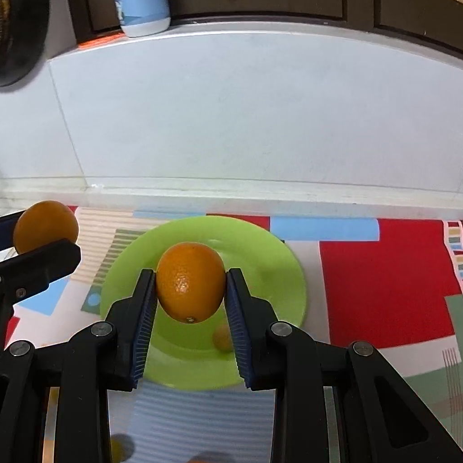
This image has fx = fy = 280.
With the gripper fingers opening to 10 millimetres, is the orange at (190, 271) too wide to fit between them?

yes

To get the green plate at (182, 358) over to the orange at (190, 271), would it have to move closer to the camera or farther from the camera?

closer

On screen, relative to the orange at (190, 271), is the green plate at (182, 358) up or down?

down

